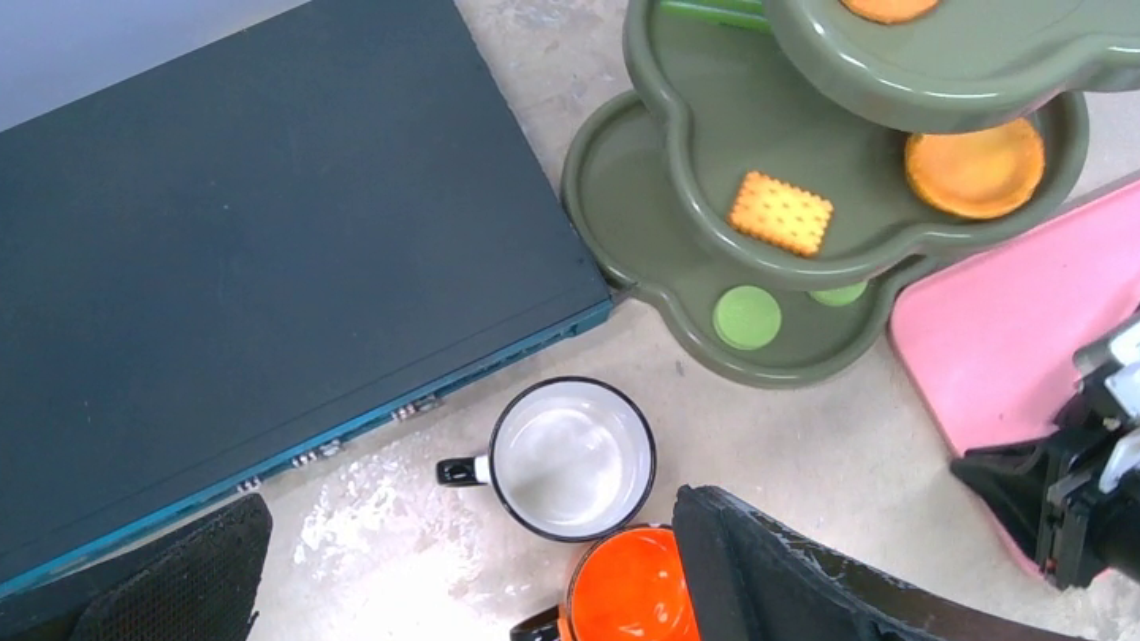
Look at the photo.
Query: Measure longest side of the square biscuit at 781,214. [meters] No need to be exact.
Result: 0.05 m
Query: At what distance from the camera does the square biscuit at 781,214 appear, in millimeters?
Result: 337 mm
